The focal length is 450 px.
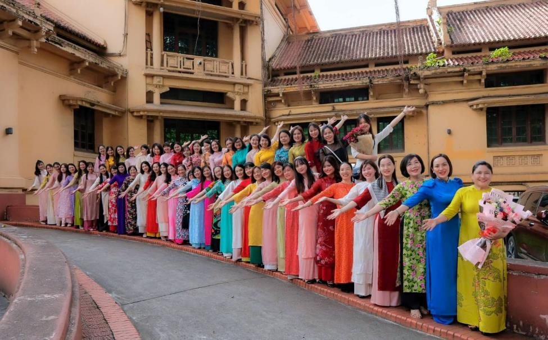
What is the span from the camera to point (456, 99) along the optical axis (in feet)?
55.3

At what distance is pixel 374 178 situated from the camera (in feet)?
18.9

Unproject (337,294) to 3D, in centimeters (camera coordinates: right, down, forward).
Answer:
(83, 162, 589)

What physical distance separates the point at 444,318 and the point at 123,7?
1725cm

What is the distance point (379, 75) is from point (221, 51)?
697 cm

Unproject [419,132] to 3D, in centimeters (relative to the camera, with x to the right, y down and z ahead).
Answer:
(574, -149, 1781)

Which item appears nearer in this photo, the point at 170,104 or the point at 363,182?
the point at 363,182

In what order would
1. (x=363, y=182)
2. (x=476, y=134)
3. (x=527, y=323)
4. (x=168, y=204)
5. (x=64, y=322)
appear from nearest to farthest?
1. (x=64, y=322)
2. (x=527, y=323)
3. (x=363, y=182)
4. (x=168, y=204)
5. (x=476, y=134)

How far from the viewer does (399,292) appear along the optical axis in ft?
17.5

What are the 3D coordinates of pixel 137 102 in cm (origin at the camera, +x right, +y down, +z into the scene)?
(-537, -266, 1777)

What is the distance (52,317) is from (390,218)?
314 centimetres

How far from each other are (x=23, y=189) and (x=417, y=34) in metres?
16.7

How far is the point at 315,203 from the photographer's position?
5.90 metres

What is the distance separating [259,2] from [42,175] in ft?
38.1

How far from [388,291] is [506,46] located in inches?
601

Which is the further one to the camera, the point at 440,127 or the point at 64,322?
the point at 440,127

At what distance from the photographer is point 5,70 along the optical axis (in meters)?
12.4

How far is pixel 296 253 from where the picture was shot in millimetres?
6742

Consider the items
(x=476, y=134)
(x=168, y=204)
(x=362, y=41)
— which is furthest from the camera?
(x=362, y=41)

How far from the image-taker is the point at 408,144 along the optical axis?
1788 cm

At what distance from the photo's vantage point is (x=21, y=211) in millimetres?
12414

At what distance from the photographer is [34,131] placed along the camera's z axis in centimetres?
1403

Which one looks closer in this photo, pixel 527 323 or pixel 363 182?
pixel 527 323
